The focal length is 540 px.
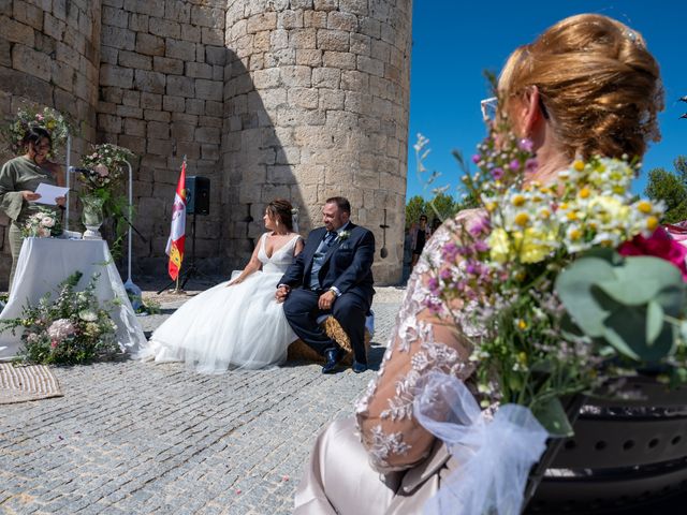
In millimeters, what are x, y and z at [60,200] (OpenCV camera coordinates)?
(-2496, -507, 4797)

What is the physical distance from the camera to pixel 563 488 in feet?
2.94

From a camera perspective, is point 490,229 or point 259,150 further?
point 259,150

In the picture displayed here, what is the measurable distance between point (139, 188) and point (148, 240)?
1043 millimetres

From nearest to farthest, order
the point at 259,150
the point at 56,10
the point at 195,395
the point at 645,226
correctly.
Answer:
the point at 645,226 < the point at 195,395 < the point at 56,10 < the point at 259,150

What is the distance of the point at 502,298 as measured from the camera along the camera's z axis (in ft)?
2.50

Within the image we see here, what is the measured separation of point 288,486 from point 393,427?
1.50 m

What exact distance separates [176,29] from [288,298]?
8300 mm

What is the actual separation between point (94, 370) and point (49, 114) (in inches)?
105

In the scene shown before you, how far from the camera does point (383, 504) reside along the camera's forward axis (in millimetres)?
1123

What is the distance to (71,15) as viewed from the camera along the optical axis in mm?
8867

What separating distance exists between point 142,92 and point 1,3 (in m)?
3.17

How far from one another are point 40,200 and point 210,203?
6492 millimetres

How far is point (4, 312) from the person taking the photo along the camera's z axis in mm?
4133

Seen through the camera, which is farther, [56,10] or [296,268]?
[56,10]

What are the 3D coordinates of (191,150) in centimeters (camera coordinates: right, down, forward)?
(-305, -214, 1091)

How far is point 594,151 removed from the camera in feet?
3.14

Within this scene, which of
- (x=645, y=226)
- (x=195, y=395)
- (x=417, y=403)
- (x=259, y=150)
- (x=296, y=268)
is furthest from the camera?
(x=259, y=150)

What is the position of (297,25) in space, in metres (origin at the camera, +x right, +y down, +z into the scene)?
(-0.82, -4.16, 9.73)

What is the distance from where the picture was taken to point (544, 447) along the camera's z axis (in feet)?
2.40

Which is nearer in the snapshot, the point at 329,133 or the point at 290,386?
the point at 290,386

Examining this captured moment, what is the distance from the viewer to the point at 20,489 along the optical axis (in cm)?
214

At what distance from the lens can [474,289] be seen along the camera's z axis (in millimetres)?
798
